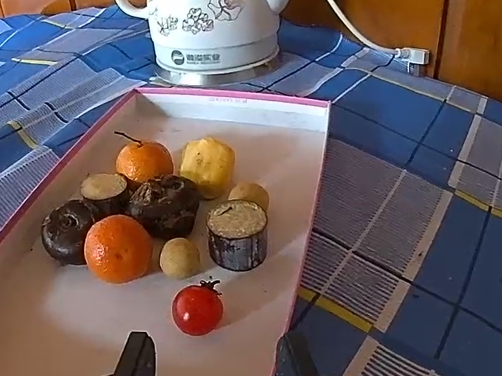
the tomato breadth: 3 cm.
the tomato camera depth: 21 cm.
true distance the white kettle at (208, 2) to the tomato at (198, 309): 32 cm.
